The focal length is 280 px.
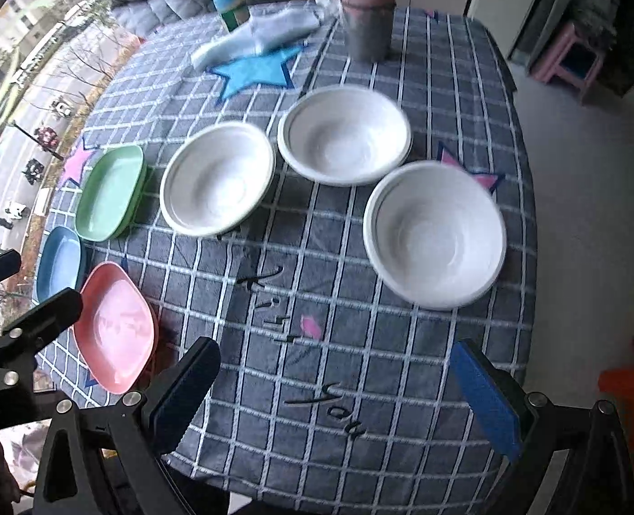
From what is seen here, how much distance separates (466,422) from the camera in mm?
219

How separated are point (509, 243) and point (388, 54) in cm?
32.0

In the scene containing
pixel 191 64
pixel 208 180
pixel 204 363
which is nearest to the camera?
pixel 204 363

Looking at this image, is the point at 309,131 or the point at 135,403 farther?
the point at 309,131

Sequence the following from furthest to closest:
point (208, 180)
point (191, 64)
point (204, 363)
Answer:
1. point (191, 64)
2. point (208, 180)
3. point (204, 363)

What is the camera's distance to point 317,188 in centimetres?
29.3

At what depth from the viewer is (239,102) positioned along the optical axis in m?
0.336

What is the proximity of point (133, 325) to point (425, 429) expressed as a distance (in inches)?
13.31

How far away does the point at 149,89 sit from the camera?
1.237ft

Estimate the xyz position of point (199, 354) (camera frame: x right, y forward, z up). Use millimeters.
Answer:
(-42, 89, -34)

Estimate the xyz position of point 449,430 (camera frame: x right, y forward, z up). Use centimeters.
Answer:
(13.2, 22.1, -17.7)

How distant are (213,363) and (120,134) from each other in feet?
1.555

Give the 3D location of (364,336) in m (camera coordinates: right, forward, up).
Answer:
(0.045, 0.256, -0.075)

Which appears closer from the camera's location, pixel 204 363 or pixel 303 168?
pixel 204 363

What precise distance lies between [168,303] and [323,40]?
0.442m

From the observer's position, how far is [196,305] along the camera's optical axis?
0.281 meters

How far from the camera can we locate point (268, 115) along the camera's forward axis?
324 mm

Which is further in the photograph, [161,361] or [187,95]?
[187,95]

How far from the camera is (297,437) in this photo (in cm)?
24.0

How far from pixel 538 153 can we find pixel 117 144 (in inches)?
55.99

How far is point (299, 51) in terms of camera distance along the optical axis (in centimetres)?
34.7

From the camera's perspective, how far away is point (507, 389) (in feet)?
0.206

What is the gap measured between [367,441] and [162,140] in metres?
0.462
